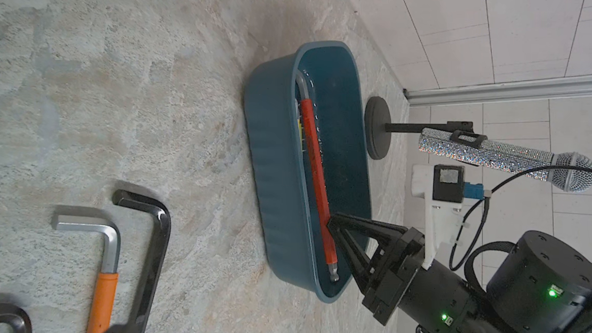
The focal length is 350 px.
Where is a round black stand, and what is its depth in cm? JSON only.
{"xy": [376, 111], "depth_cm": 61.8}
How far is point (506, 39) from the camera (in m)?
0.64
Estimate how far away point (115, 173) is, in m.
0.23
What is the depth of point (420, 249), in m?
0.36
